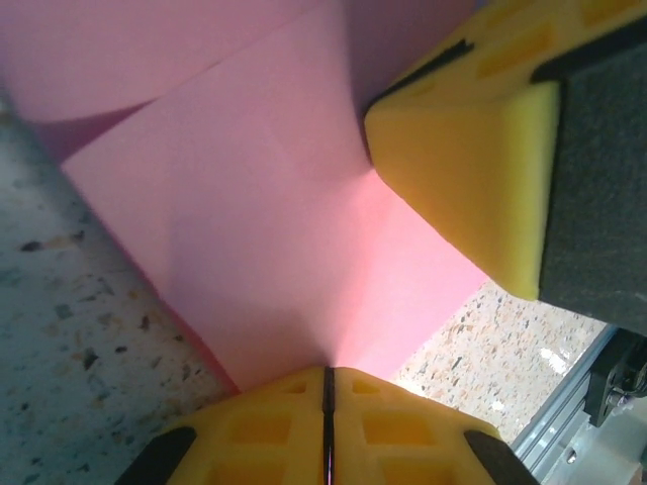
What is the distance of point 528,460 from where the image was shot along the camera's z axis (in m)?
0.230

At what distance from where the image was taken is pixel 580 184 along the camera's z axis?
1.81 inches

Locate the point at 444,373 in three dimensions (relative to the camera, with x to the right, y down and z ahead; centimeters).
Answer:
(4.1, 4.4, 13.2)

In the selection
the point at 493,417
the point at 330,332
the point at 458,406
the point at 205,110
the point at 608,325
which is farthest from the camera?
the point at 608,325

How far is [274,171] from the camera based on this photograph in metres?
0.068

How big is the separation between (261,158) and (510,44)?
0.040m

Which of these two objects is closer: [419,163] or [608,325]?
[419,163]

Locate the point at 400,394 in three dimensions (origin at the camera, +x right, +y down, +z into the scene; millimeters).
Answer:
(15, 29, 74)

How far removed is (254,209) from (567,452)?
0.325 metres

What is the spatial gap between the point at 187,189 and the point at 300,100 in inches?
0.96

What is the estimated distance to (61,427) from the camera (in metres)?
0.060

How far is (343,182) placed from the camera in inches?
3.07

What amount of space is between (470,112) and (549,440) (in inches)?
10.63

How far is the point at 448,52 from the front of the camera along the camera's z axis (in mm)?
64

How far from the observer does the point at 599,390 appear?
263 millimetres

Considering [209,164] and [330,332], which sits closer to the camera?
[209,164]

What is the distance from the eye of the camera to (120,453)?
68 millimetres

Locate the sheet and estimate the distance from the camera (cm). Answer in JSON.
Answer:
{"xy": [253, 222], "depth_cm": 6.9}
